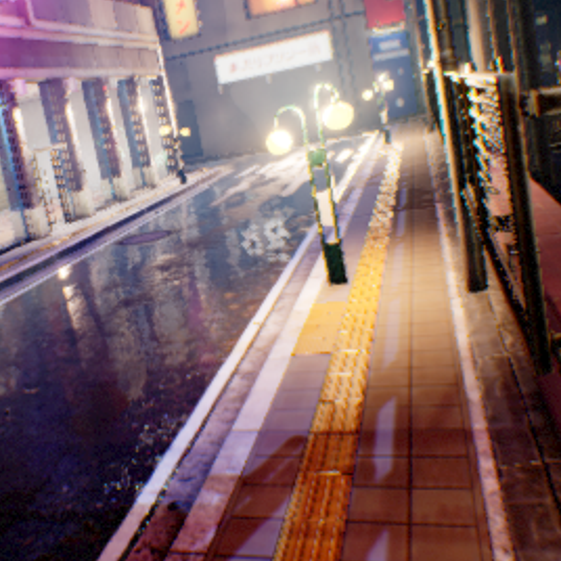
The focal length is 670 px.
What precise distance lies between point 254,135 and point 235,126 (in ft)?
3.80

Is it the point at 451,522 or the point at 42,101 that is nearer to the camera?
the point at 451,522

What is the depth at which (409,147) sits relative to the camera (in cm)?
2236

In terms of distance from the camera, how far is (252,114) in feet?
120

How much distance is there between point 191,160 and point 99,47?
51.0 ft

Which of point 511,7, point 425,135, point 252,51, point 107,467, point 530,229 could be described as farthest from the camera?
point 252,51

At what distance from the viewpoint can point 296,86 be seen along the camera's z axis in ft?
117

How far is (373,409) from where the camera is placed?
17.3 feet

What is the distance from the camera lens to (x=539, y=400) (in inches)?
196

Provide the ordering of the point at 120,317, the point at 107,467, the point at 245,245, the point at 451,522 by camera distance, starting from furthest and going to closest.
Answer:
the point at 245,245 → the point at 120,317 → the point at 107,467 → the point at 451,522

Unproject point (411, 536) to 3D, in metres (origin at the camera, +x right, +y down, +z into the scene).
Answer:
(0.63, 1.31, 3.83)

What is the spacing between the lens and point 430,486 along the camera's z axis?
13.9ft

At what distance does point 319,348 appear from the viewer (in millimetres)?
6553

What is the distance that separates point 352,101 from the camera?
1398 inches

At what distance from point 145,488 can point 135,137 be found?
69.8ft

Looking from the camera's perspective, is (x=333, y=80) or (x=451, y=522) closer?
(x=451, y=522)

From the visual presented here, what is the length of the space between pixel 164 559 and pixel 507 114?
288 cm

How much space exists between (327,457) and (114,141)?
19.0 metres

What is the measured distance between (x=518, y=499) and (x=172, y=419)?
2.94 meters

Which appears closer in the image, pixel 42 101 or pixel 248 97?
pixel 42 101

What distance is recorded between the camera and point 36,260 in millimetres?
13739

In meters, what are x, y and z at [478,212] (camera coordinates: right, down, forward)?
(1.29, -0.49, 4.89)

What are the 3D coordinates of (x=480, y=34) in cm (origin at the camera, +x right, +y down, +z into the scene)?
(639, -826, 2317)
